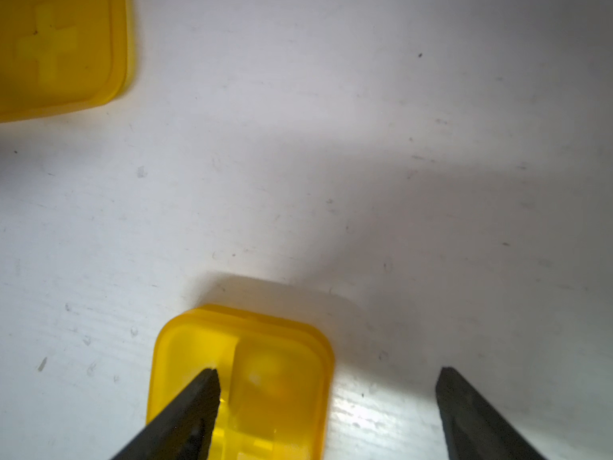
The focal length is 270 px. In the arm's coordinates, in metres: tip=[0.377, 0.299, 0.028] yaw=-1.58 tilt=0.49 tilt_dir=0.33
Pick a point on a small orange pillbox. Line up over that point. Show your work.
Small orange pillbox: at (272, 390)
Going straight down, the gripper lands at: (338, 358)
Offset right in the image: about -0.023 m
Offset up in the image: about -0.005 m
Image right, in the arm's axes = (cos(yaw), sin(yaw)) = (cos(-1.58), sin(-1.58)) = (-0.009, -1.000)
Image up, in the arm's axes = (-sin(yaw), cos(yaw)) = (1.000, -0.009)
Move = offset right * image right + offset up * image up = -0.023 * (-0.009, -1.000) + (-0.005) * (1.000, -0.009) = (-0.005, 0.023) m
New position = tip + move = (0.377, 0.299) + (-0.005, 0.023) = (0.372, 0.322) m
Distance to move = sqrt((-0.005)^2 + 0.023^2) = 0.024 m
Lined up already (within 0.02 m)? 0.024 >= 0.02, so no
